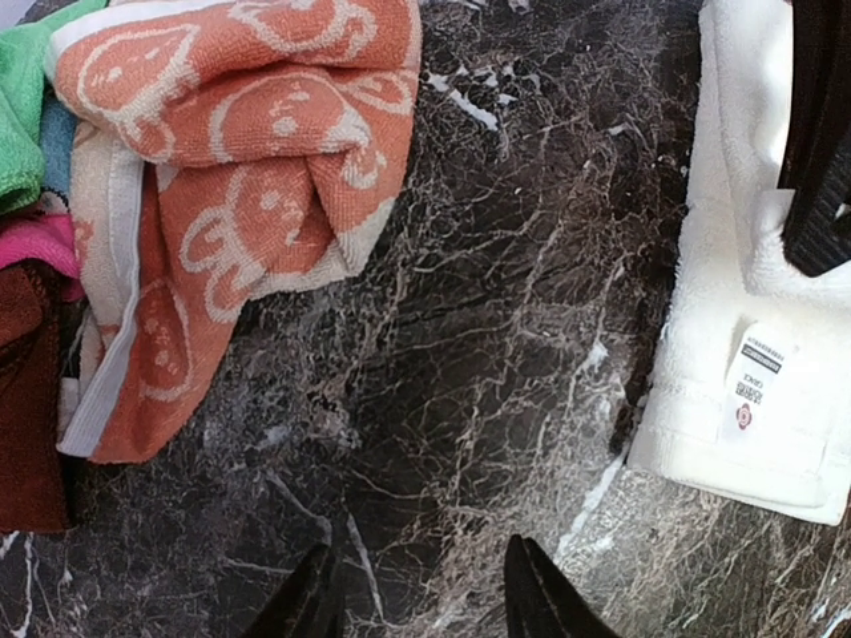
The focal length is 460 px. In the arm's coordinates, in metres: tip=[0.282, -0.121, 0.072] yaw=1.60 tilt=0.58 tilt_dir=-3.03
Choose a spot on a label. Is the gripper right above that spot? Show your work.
Label: pixel (763, 352)
Going straight down, the gripper lands at: (434, 501)
Offset right in the image ≈ 0.128 m
Offset up in the image ≈ 0.046 m
Image right, in the arm's axes = (cos(yaw), sin(yaw)) = (cos(1.60), sin(1.60)) = (-0.029, 1.000)
Image up, in the arm's axes = (-sin(yaw), cos(yaw)) = (-1.000, -0.029)
Move = offset right · image right + offset up · image up = 0.128 · (-0.029, 1.000) + 0.046 · (-1.000, -0.029) = (-0.050, 0.127) m
Goal = tip + move = (0.282, -0.121) + (-0.050, 0.127) = (0.232, 0.006) m
Distance to move = √((-0.050)² + 0.127²) = 0.136 m
Lined up (within 0.02 m)? 0.136 ≥ 0.02, so no
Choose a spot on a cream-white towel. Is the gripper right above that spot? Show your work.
Cream-white towel: pixel (761, 439)
Going straight down, the gripper lands at: (434, 501)
Offset right in the image ≈ 0.128 m
Offset up in the image ≈ 0.013 m
Image right, in the arm's axes = (cos(yaw), sin(yaw)) = (cos(1.60), sin(1.60)) = (-0.029, 1.000)
Image up, in the arm's axes = (-sin(yaw), cos(yaw)) = (-1.000, -0.029)
Move = offset right · image right + offset up · image up = 0.128 · (-0.029, 1.000) + 0.013 · (-1.000, -0.029) = (-0.017, 0.128) m
Goal = tip + move = (0.282, -0.121) + (-0.017, 0.128) = (0.265, 0.007) m
Distance to move = √((-0.017)² + 0.128²) = 0.129 m
Lined up (within 0.02 m)? 0.129 ≥ 0.02, so no
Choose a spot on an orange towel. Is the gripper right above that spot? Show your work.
Orange towel: pixel (270, 106)
Going straight down, the gripper lands at: (434, 501)
Offset right in the image ≈ -0.045 m
Offset up in the image ≈ 0.124 m
Image right, in the arm's axes = (cos(yaw), sin(yaw)) = (cos(1.60), sin(1.60)) = (-0.029, 1.000)
Image up, in the arm's axes = (-sin(yaw), cos(yaw)) = (-1.000, -0.029)
Move = offset right · image right + offset up · image up = -0.045 · (-0.029, 1.000) + 0.124 · (-1.000, -0.029) = (-0.123, -0.049) m
Goal = tip + move = (0.282, -0.121) + (-0.123, -0.049) = (0.159, -0.170) m
Distance to move = √((-0.123)² + (-0.049)²) = 0.132 m
Lined up (within 0.02 m)? 0.132 ≥ 0.02, so no
